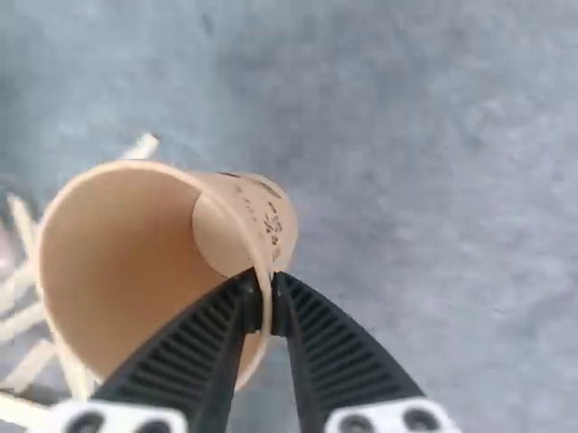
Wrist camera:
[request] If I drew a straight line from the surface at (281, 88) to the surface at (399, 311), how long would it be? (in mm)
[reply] Best guess: 171 mm.
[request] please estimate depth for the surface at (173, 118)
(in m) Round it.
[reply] It's roughly 0.27 m from the lens.
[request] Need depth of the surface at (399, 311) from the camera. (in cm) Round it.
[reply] About 28 cm from the camera.
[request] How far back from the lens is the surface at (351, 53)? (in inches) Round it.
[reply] Its depth is about 11 in.
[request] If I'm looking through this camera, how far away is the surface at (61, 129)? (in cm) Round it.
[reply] It's about 27 cm away.
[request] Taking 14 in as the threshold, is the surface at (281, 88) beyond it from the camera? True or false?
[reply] False
